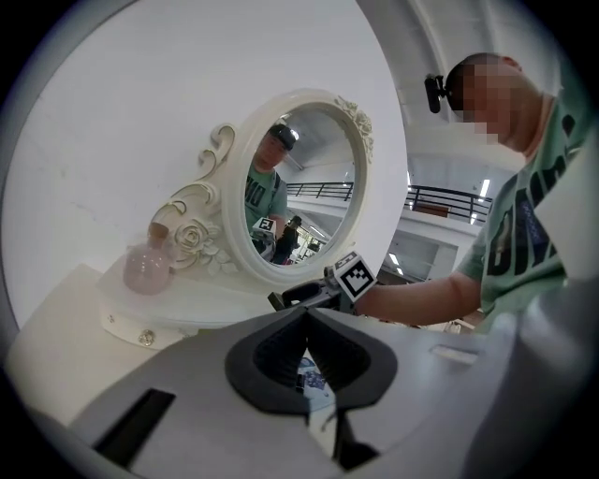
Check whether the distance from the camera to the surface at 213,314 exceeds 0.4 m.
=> No
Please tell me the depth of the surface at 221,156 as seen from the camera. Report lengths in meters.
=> 0.239 m
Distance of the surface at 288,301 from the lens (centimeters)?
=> 31.9 cm
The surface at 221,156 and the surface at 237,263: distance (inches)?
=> 9.6 in
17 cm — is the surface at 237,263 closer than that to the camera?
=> No
